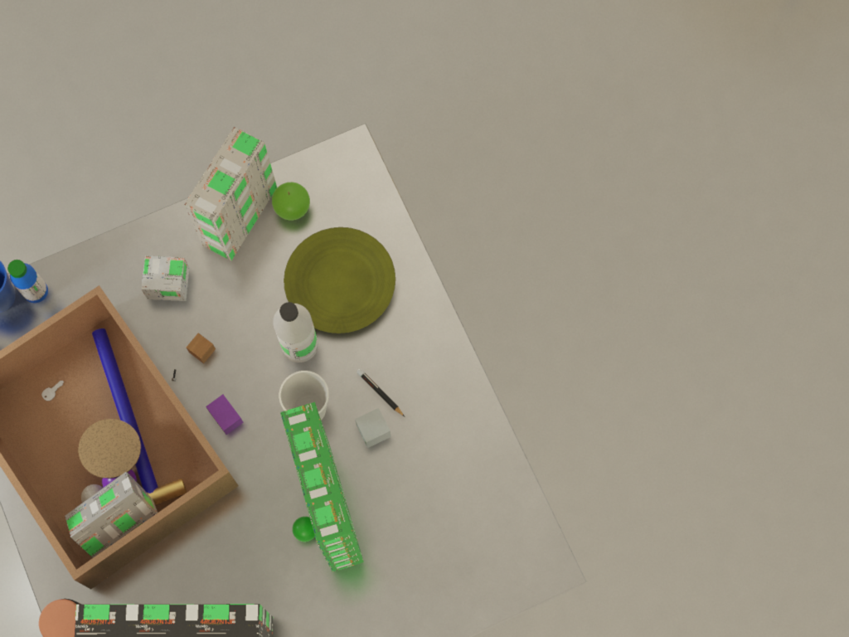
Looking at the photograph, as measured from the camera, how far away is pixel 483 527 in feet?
8.409

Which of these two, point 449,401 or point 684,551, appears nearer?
point 449,401

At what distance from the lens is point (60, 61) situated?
3.667 metres

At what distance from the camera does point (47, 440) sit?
2.616 metres

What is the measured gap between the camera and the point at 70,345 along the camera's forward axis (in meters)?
2.666

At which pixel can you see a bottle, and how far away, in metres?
(27, 281), 2.603 metres

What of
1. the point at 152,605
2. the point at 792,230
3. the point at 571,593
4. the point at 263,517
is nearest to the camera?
the point at 152,605

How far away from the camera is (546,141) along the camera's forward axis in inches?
141.15

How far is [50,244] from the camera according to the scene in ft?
11.570

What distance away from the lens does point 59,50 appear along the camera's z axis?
12.060ft

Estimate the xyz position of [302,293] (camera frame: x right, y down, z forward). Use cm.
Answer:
(-21.7, -4.5, 268.2)

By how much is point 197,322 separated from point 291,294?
0.572ft

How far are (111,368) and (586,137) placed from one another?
143.4cm

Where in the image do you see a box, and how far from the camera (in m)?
(322, 487), 2.273 m

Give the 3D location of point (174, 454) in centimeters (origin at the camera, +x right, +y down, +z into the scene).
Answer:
(-43.2, 23.4, 260.5)

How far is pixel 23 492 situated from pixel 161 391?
30.3cm

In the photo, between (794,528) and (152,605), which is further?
(794,528)

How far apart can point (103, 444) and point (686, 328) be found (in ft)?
4.788

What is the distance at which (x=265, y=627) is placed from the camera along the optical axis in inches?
95.31
